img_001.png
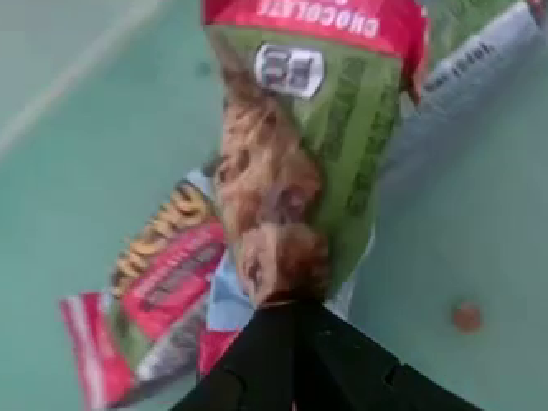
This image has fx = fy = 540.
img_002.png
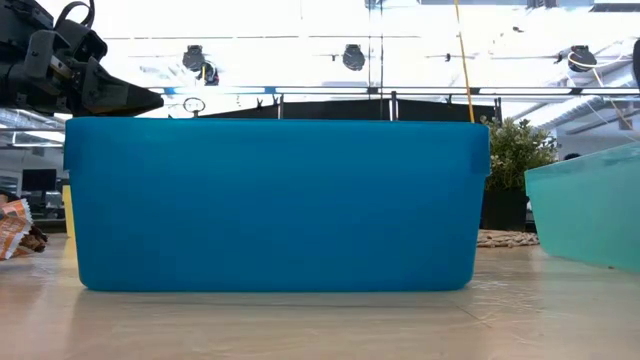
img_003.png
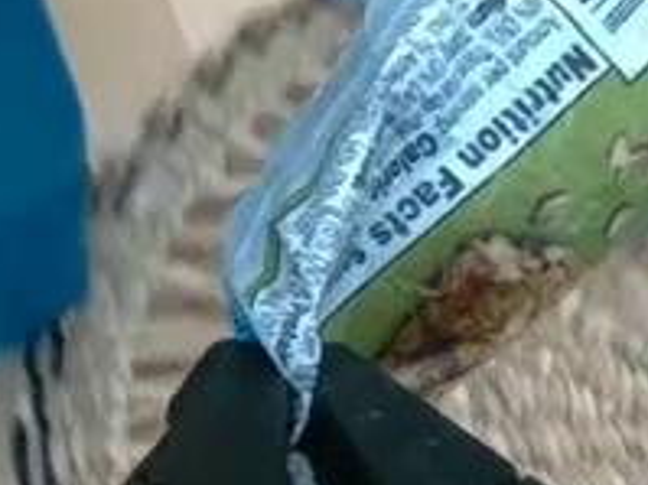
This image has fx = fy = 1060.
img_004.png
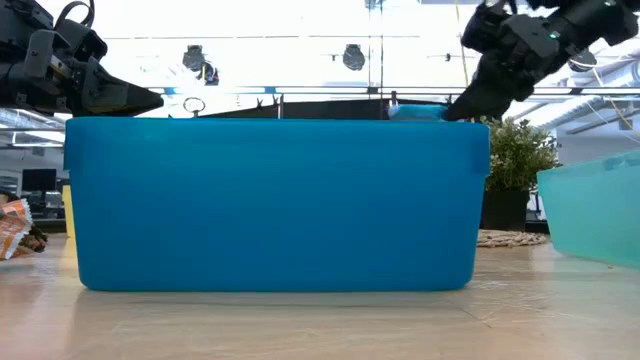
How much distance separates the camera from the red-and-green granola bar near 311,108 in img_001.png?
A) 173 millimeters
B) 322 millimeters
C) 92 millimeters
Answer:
C
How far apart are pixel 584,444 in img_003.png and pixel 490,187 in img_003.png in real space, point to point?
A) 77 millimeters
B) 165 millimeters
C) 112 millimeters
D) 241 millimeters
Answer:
B
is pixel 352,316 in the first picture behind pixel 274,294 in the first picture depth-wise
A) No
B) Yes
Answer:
B
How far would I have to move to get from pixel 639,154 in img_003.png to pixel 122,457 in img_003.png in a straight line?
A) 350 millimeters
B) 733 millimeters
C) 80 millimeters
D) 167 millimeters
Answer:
D
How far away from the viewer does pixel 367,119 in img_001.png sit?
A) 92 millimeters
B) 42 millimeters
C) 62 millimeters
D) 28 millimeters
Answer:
A
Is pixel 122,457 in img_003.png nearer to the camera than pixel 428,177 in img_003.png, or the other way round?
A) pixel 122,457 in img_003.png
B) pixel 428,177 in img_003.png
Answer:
B
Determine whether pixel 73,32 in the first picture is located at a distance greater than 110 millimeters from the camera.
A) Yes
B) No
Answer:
A
